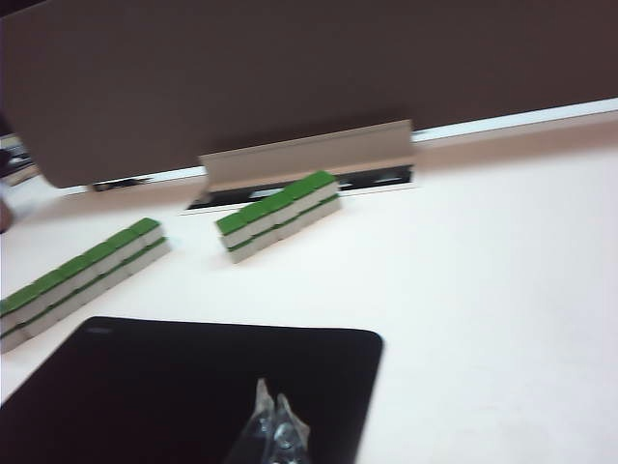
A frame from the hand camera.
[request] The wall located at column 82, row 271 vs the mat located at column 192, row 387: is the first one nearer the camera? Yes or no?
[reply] no
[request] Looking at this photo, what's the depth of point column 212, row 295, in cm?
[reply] Depth: 49.8 centimeters.
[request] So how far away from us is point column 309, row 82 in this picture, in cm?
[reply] Somewhere near 67.3 centimeters.
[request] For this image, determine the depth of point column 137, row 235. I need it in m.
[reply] Estimated at 0.583 meters.
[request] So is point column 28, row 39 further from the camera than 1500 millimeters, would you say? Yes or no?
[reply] no
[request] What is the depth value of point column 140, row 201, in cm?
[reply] Depth: 81.7 centimeters.
